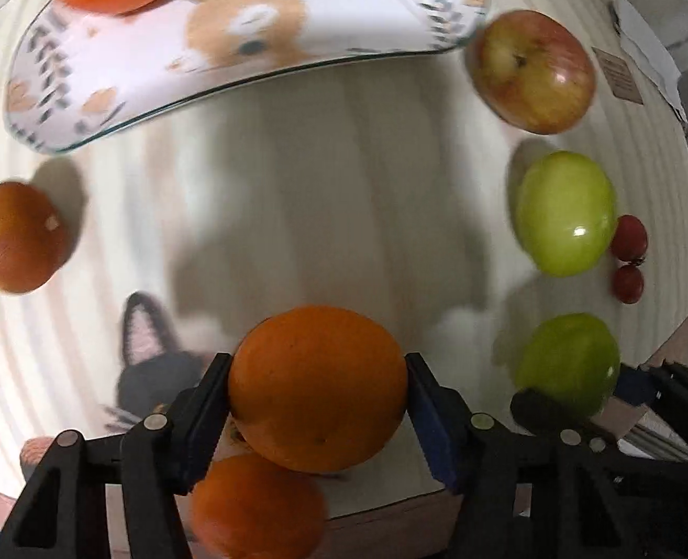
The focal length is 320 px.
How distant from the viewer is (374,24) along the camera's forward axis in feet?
0.392

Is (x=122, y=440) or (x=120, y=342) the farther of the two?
(x=120, y=342)

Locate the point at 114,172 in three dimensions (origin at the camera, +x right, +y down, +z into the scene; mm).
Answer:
(-107, -51, 117)

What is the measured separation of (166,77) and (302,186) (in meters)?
0.085

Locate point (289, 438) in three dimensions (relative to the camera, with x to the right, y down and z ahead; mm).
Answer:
(-16, 48, 87)

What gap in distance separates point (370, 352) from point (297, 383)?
24mm

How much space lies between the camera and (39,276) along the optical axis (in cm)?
9.2

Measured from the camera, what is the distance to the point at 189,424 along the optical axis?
0.072 m

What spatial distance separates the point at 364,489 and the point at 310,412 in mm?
101

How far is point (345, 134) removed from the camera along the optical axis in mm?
132

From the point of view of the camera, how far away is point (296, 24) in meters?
0.115

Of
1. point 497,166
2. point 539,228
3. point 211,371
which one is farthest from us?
point 497,166

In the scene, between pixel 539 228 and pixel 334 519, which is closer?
pixel 539 228

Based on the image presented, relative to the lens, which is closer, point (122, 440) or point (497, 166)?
point (122, 440)

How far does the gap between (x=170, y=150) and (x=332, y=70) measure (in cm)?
8.4

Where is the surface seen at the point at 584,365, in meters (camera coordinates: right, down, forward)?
(0.102, 0.036, 0.104)

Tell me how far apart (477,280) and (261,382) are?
110mm

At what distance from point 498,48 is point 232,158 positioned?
131mm

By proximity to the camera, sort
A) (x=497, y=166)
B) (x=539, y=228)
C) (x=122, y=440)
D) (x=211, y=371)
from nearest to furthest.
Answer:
(x=122, y=440) → (x=211, y=371) → (x=539, y=228) → (x=497, y=166)

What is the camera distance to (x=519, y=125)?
12.4 cm

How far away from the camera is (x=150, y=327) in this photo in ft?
0.415

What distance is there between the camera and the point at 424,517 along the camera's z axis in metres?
0.157

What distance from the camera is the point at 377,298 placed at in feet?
0.459
